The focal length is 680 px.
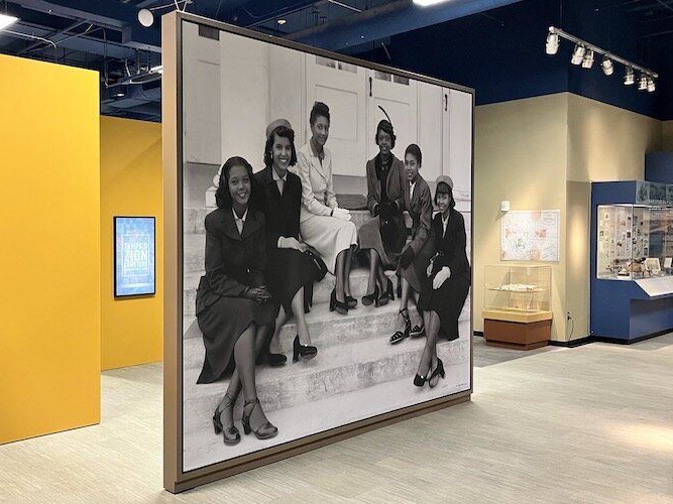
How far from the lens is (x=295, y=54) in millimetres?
4933

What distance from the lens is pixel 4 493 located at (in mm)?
4284

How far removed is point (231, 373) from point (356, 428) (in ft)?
4.59

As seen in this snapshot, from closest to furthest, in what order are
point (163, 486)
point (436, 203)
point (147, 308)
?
point (163, 486) → point (436, 203) → point (147, 308)

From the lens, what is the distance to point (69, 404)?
567 centimetres

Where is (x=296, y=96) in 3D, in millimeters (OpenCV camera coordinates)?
(-291, -1126, 4940)

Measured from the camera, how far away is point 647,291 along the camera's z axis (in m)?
9.96

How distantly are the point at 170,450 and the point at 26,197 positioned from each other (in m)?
2.47

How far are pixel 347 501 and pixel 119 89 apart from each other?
12963 millimetres

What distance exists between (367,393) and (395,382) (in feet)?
1.20

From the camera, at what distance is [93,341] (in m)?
5.80

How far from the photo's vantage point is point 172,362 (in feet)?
14.0

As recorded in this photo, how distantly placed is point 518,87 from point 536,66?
1.31 ft

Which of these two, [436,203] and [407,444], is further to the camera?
[436,203]

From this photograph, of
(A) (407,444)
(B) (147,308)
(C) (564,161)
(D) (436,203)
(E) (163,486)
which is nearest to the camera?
(E) (163,486)

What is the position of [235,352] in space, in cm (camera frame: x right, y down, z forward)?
(-67, 66, 453)

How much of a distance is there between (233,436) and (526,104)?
7.57 meters

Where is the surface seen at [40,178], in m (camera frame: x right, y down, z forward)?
(-2.36, -0.58, 5.51)

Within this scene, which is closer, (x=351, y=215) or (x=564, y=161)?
(x=351, y=215)

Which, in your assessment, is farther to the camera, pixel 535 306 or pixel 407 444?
pixel 535 306

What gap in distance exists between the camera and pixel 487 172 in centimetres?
1077

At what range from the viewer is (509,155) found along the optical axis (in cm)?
1049

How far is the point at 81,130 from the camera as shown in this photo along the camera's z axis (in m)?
5.75
